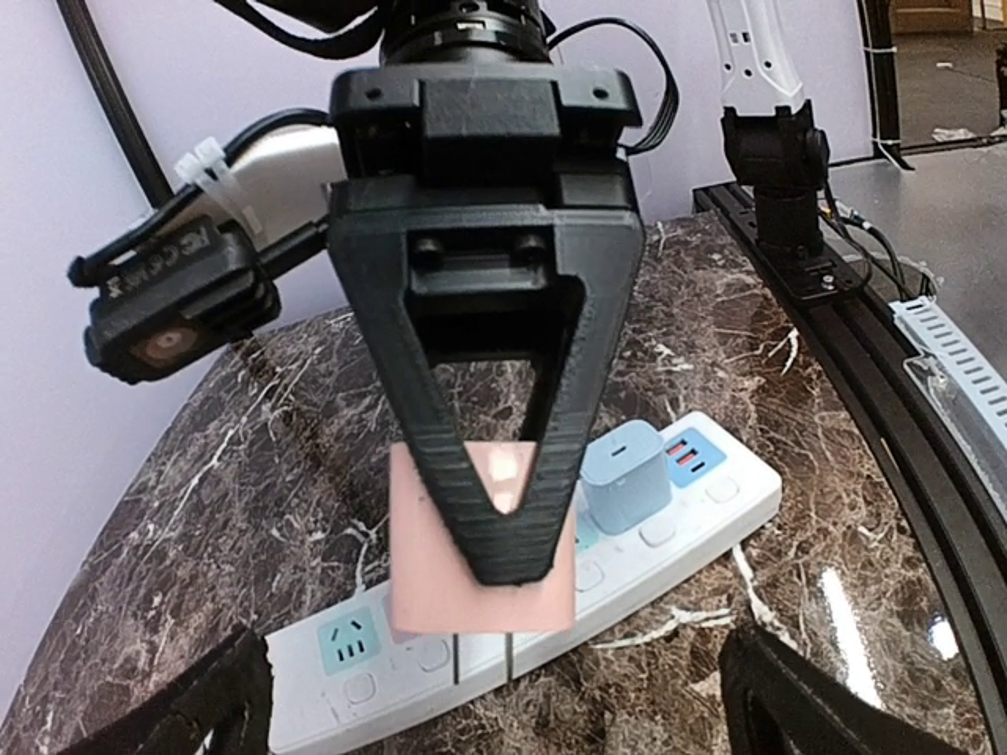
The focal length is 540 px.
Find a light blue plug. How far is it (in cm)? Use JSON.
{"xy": [623, 471], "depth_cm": 24.0}
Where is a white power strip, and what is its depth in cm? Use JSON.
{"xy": [357, 683], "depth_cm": 23.4}
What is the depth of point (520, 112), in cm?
9.7
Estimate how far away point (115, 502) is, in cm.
53.9
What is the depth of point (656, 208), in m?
0.677
